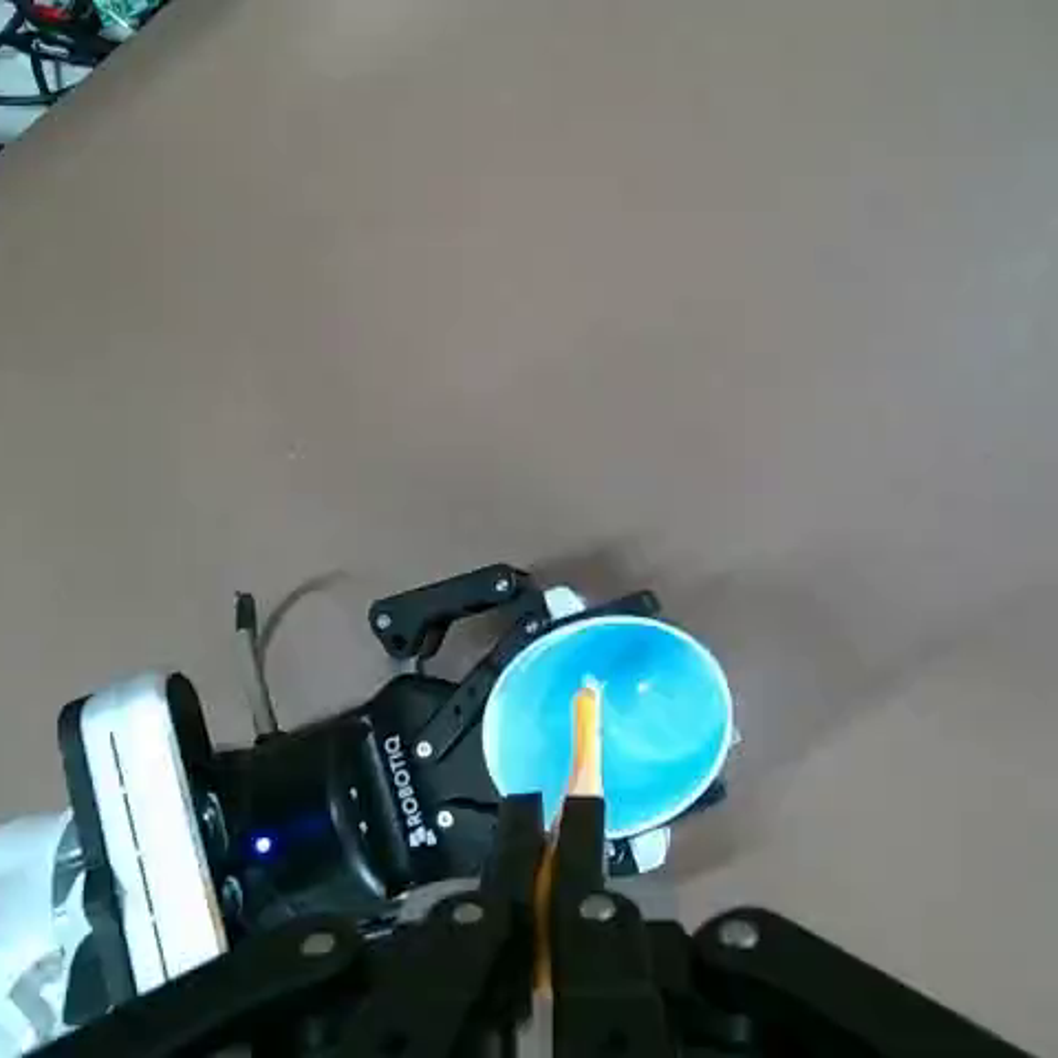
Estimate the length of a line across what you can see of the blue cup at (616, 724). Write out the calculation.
Actual size ≈ 7.9 cm
Endpoints: (491, 693), (726, 752)
Size in the image = √((726 − 491)² + (752 − 693)²) = 242 px
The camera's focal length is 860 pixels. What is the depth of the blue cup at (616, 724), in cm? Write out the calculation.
Depth = focal length × actual size ÷ size in the image = 860 × 7.9 ÷ 242 = 28.1 cm
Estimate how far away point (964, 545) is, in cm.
32.3
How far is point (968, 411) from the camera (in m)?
0.325
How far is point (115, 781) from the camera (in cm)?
24.5
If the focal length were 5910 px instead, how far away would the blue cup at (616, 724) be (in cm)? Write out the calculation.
Depth = focal length × actual size ÷ size in the image = 5910 × 7.9 ÷ 242 = 192.9 cm
